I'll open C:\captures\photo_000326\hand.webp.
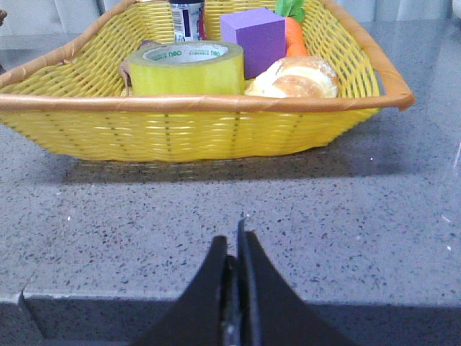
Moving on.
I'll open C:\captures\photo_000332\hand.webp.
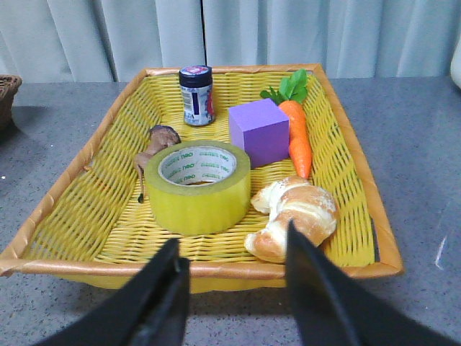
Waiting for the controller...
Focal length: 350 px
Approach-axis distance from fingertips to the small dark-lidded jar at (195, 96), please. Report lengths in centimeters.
40.8 cm.
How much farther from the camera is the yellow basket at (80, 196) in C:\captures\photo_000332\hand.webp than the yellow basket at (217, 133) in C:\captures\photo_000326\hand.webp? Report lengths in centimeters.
9.8 cm.
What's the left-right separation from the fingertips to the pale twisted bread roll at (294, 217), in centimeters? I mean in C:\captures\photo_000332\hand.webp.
5.2 cm right.
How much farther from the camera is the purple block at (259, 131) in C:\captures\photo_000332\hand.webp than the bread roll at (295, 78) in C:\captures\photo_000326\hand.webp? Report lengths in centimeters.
13.3 cm.
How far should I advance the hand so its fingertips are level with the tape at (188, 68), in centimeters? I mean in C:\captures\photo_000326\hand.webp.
20.9 cm.
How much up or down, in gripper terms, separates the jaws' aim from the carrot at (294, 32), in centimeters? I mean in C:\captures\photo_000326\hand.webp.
6.9 cm up.
